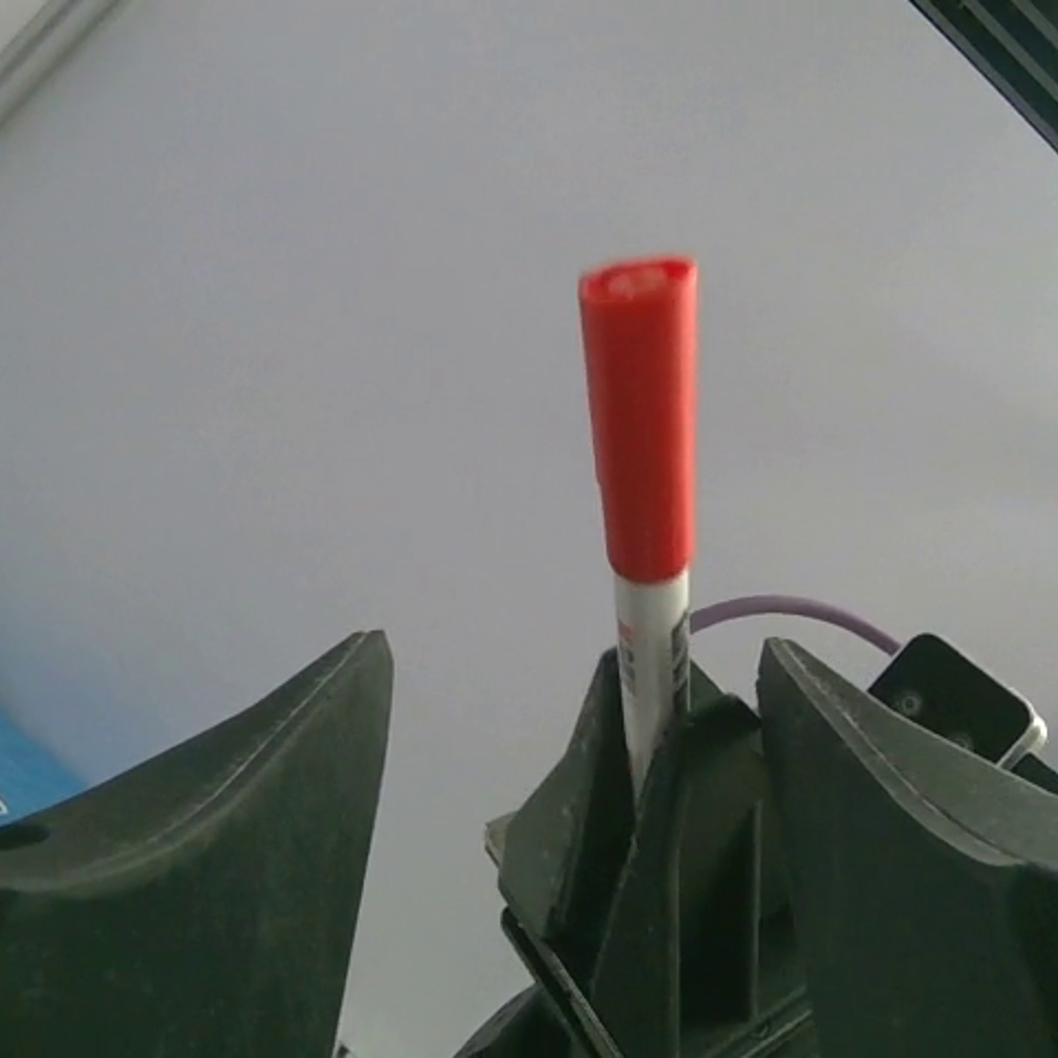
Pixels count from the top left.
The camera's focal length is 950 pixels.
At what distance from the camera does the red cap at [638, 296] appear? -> 3.6 in
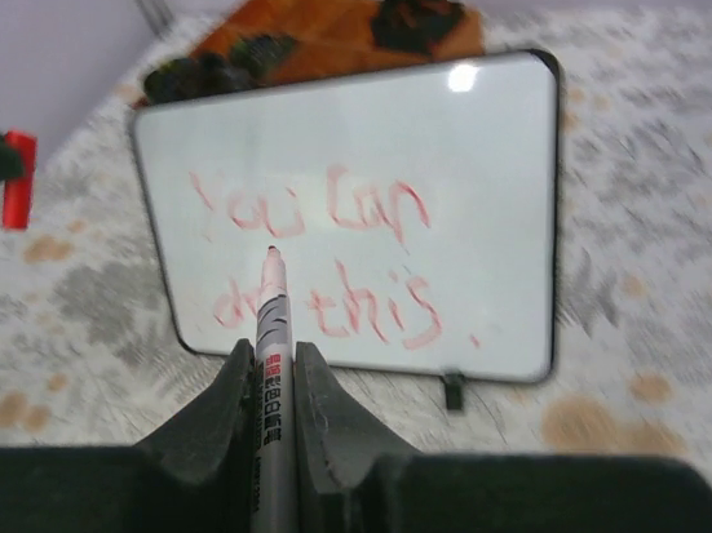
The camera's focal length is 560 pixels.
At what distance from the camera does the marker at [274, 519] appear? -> 3.5 in
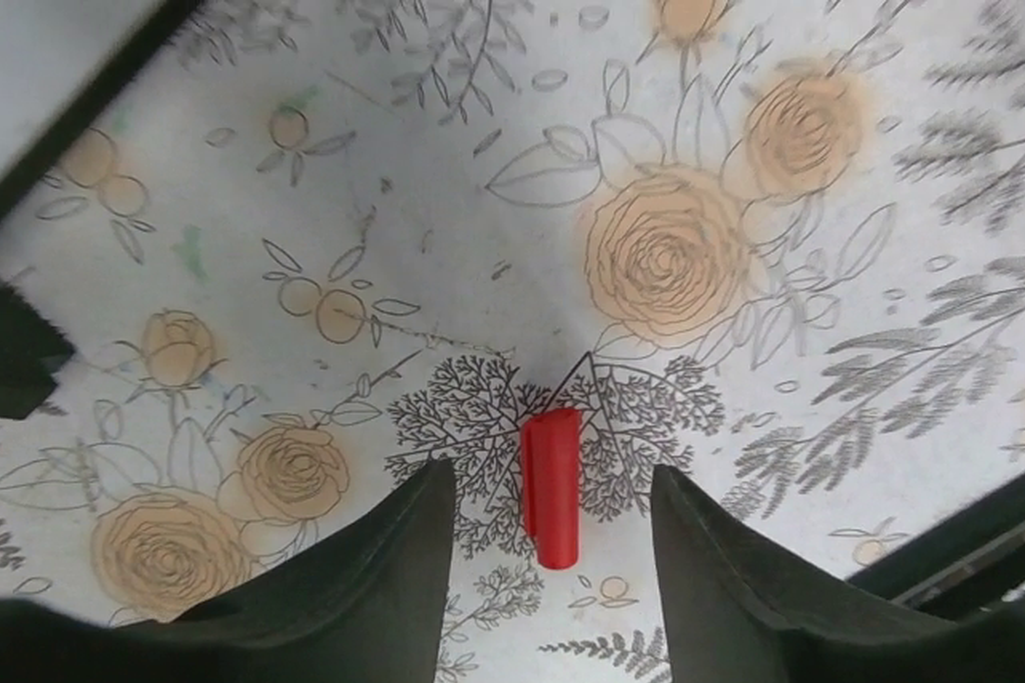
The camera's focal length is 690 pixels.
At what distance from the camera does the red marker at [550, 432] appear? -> 6.5 in
